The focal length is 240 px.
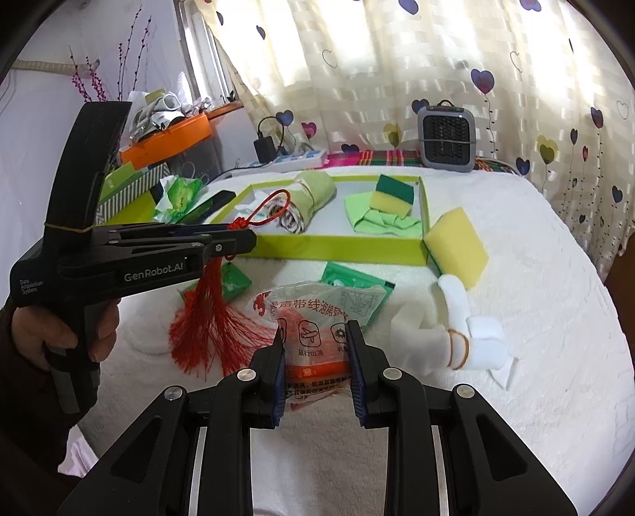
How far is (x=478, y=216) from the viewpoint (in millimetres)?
268

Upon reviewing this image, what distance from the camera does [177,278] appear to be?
0.108 metres

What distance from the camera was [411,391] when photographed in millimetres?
66

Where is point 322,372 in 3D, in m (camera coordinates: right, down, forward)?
(0.003, 0.044, 0.094)

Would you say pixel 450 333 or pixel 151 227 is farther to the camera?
pixel 151 227

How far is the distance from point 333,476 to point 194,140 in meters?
0.722

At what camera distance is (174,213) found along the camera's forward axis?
1.481 ft

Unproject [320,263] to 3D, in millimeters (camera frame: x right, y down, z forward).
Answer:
(5, -4, 259)

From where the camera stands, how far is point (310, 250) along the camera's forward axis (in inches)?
9.98

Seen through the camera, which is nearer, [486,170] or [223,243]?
[223,243]

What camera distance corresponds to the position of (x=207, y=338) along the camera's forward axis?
20.3 centimetres

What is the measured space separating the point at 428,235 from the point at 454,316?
0.074m

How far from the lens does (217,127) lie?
0.642 m

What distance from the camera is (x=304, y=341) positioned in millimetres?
100

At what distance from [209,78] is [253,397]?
3.104 ft

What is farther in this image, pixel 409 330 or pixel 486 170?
pixel 486 170

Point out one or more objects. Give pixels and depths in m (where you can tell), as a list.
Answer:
- yellow sponge (457, 246): 0.176 m
- white cover (496, 258): 0.209 m
- clear plastic packet (314, 337)
- green packet (358, 282)

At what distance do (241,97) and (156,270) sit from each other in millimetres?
651
